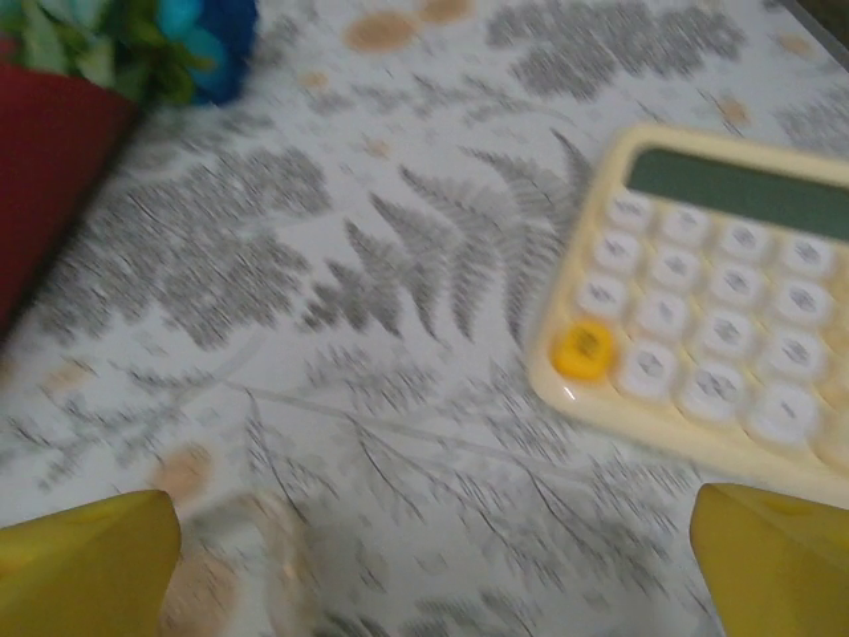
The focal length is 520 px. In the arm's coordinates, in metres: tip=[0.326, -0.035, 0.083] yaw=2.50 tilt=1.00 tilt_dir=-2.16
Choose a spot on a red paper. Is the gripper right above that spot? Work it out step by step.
Red paper: at (63, 125)
Going straight down, the gripper lands at: (454, 565)
Gap right in the picture ~ -0.150 m
Gap up in the picture ~ 0.160 m
Picture right, in the arm's axes = (cos(yaw), sin(yaw)) = (cos(2.50), sin(2.50)) = (-0.801, 0.598)
Picture up, in the arm's axes = (-sin(yaw), cos(yaw)) = (-0.598, -0.801)
Move = gap right * picture right + gap up * picture up = -0.150 * (-0.801, 0.598) + 0.160 * (-0.598, -0.801) = (0.024, -0.218) m
Target = tip + move = (0.326, -0.035) + (0.024, -0.218) = (0.350, -0.253) m
Distance to move = sqrt(0.024**2 + (-0.218)**2) = 0.219 m
Lined up (within 0.02 m)? 0.219 >= 0.02, so no
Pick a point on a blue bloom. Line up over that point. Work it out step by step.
Blue bloom: at (216, 29)
Going straight down, the gripper lands at: (454, 565)
Gap right in the picture ~ -0.100 m
Gap up in the picture ~ 0.224 m
Picture right, in the arm's axes = (cos(yaw), sin(yaw)) = (cos(2.50), sin(2.50)) = (-0.801, 0.598)
Picture up, in the arm's axes = (-sin(yaw), cos(yaw)) = (-0.598, -0.801)
Move = gap right * picture right + gap up * picture up = -0.100 * (-0.801, 0.598) + 0.224 * (-0.598, -0.801) = (-0.054, -0.239) m
Target = tip + move = (0.326, -0.035) + (-0.054, -0.239) = (0.272, -0.274) m
Distance to move = sqrt((-0.054)**2 + (-0.239)**2) = 0.245 m
Lined up already (within 0.02 m)? 0.245 >= 0.02, so no
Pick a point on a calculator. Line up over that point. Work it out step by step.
Calculator: at (691, 337)
Going straight down, the gripper lands at: (454, 565)
Gap right in the picture ~ 0.075 m
Gap up in the picture ~ 0.057 m
Picture right, in the arm's axes = (cos(yaw), sin(yaw)) = (cos(2.50), sin(2.50)) = (-0.801, 0.598)
Picture up, in the arm's axes = (-sin(yaw), cos(yaw)) = (-0.598, -0.801)
Move = gap right * picture right + gap up * picture up = 0.075 * (-0.801, 0.598) + 0.057 * (-0.598, -0.801) = (-0.094, -0.001) m
Target = tip + move = (0.326, -0.035) + (-0.094, -0.001) = (0.232, -0.036) m
Distance to move = sqrt((-0.094)**2 + (-0.001)**2) = 0.094 m
Lined up already (within 0.02 m)? 0.094 >= 0.02, so no
